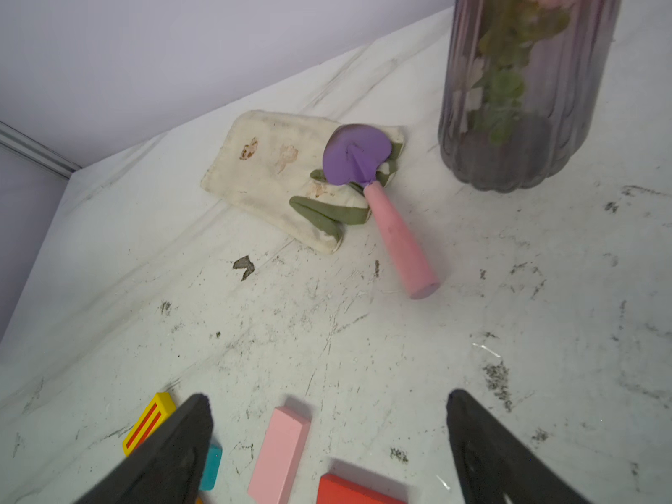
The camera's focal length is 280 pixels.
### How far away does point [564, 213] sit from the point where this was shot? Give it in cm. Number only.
21.9

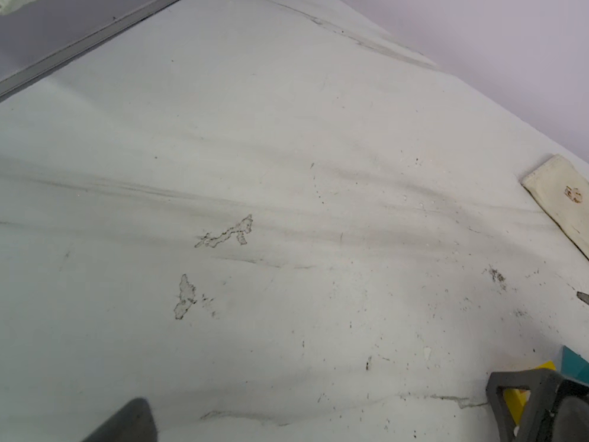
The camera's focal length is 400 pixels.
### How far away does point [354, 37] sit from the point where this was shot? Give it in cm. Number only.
51.7

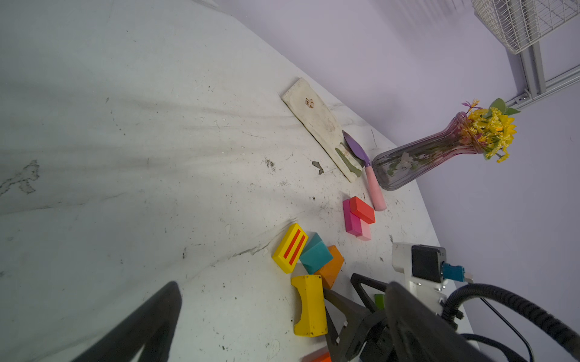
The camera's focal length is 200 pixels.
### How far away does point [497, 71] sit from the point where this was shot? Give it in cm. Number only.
59.5

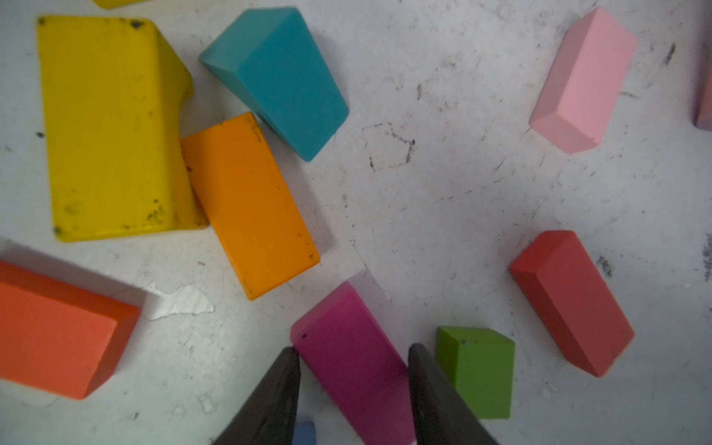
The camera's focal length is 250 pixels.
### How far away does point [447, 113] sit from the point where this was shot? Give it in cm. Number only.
12.2

